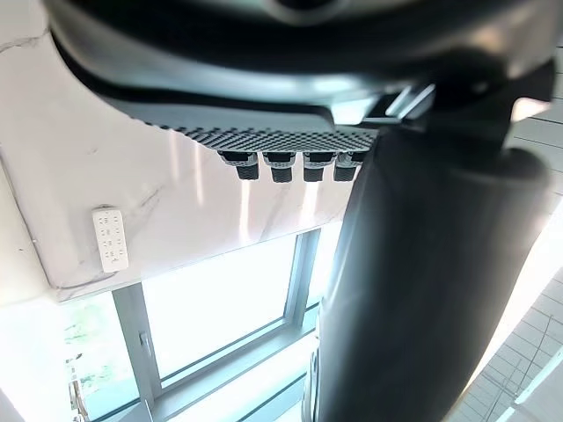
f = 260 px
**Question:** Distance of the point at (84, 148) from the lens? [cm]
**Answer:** 67.2

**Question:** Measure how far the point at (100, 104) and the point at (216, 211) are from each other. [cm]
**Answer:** 47.6

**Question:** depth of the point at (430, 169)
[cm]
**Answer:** 4.8

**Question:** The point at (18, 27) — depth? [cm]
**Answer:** 51.0

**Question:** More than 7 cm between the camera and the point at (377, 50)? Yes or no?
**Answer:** No.

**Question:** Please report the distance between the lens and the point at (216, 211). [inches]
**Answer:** 40.0

